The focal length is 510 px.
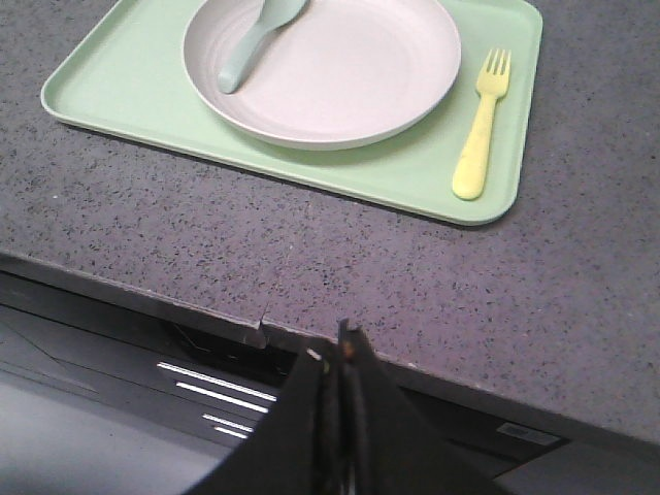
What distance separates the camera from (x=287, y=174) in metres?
0.363

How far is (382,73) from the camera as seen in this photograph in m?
0.431

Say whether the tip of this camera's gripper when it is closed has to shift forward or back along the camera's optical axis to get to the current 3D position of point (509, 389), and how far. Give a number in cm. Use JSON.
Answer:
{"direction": "forward", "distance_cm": 17.8}

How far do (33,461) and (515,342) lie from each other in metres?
1.121

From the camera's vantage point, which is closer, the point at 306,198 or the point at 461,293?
the point at 461,293

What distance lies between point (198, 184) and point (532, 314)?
0.246 meters

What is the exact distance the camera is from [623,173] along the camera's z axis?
37.9cm

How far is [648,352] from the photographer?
30.6 cm

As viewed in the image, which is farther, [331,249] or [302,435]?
[331,249]

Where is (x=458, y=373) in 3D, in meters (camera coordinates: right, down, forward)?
(0.077, 0.081, 0.300)

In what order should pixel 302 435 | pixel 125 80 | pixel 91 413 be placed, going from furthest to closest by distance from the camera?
pixel 91 413
pixel 125 80
pixel 302 435

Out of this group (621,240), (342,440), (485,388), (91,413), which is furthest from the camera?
(91,413)

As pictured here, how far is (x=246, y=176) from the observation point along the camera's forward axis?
14.93 inches

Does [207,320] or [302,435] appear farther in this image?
[207,320]

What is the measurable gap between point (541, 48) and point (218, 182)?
0.309 meters

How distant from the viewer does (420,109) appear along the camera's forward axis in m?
0.386

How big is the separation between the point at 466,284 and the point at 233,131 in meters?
0.211

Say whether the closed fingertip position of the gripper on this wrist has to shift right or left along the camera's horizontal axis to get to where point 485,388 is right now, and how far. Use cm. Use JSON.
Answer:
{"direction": "right", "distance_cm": 8.8}

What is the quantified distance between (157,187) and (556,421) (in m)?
0.304

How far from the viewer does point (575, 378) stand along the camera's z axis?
0.977 feet

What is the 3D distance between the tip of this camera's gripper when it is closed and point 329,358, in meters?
0.019

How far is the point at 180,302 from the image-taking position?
1.058ft

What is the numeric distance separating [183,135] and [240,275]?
5.29 inches

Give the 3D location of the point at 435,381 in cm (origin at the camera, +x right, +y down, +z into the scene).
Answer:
(6.5, 8.7, 30.3)

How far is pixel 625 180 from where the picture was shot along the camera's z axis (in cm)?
37.6

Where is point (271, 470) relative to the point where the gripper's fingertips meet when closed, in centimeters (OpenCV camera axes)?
(-1.0, -0.2, -5.1)

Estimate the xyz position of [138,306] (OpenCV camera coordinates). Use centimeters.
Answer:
(-12.9, 4.9, 35.0)
